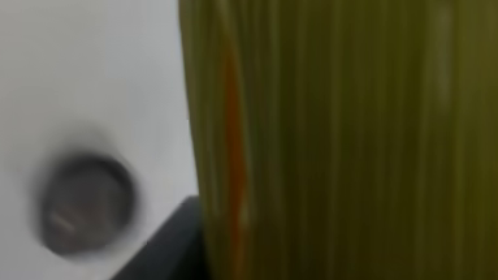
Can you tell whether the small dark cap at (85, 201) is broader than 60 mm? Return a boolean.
False
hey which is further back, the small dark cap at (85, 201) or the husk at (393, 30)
small dark cap
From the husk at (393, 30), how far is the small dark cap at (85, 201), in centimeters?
21.7
